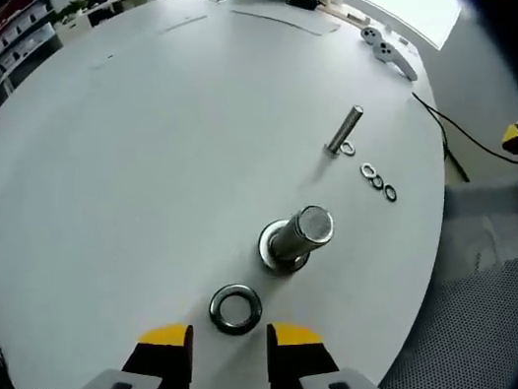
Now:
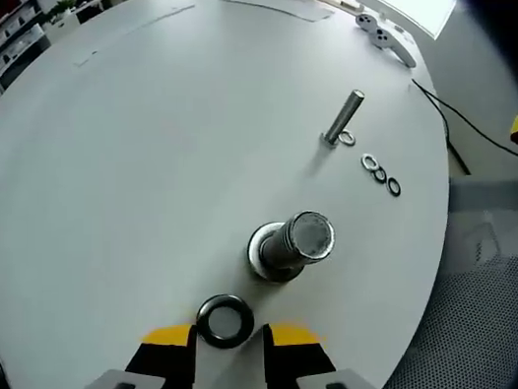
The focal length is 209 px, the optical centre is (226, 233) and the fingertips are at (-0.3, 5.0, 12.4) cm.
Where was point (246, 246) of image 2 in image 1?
[257, 242]
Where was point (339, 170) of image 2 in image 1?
[340, 178]
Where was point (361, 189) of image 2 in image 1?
[360, 195]
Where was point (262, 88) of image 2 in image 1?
[271, 100]
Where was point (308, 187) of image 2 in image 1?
[311, 192]
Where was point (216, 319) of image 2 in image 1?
[228, 307]
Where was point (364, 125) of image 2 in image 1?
[364, 136]
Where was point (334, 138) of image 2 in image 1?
[336, 148]
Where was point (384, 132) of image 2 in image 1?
[383, 143]
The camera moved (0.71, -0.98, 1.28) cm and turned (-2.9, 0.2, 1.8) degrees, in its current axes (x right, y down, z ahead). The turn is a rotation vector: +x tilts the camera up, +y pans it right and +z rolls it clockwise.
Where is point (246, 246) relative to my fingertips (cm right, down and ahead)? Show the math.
Match in image 1: (257, 242)
Lens distortion: too large to triangulate
Depth by eye ≈ 13.4 cm
Right of the camera = (x - centre x) * depth / focal length = (246 - 226) * 13.4 / 209 = 1.3 cm
Down from the camera = (y - centre y) * depth / focal length = (246 - 233) * 13.4 / 209 = 0.8 cm
From the fingertips = (right, down, depth) - fingertips = (1.3, 0.8, 13.4) - (-0.3, 5.0, 12.4) = (1.6, -4.2, 1.0) cm
Between the fingers? no
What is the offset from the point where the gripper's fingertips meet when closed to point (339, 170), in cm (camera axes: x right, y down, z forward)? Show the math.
Match in image 1: (340, 178)
Lens distortion: too large to triangulate
Depth by eye ≈ 14.6 cm
Right of the camera ≈ 9.1 cm
Down from the camera ≈ -5.1 cm
From the fingertips = (right, down, depth) - fingertips = (9.1, -5.1, 14.6) - (-0.3, 5.0, 12.4) = (9.4, -10.1, 2.2) cm
Between the fingers? no
